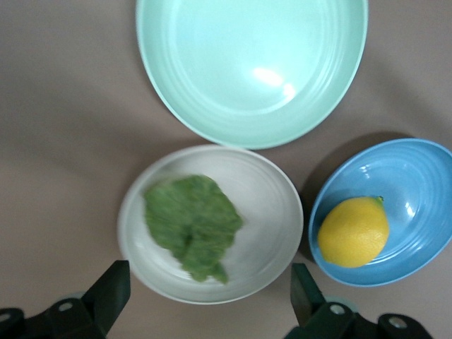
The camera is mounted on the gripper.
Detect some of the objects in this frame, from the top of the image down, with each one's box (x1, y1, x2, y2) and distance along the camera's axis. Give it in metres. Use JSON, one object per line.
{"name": "mint green plate", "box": [136, 0, 368, 149], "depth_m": 0.265}
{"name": "blue bowl", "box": [309, 138, 452, 287], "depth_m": 0.329}
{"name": "white plate", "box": [118, 145, 303, 304], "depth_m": 0.320}
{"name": "green lettuce leaf", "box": [144, 175, 243, 284], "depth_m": 0.300}
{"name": "yellow lemon", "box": [318, 196, 389, 268], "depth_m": 0.291}

